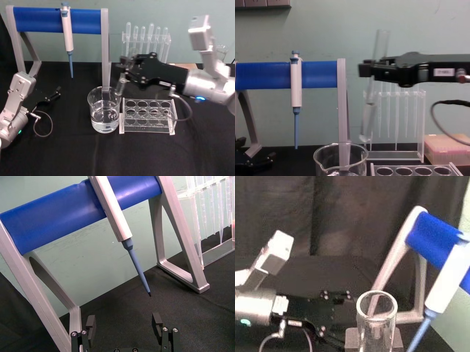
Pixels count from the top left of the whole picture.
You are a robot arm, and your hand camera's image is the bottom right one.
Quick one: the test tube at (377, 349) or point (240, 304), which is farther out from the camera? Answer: point (240, 304)
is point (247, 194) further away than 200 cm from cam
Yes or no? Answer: no
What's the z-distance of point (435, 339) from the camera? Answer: roughly 62.4 cm
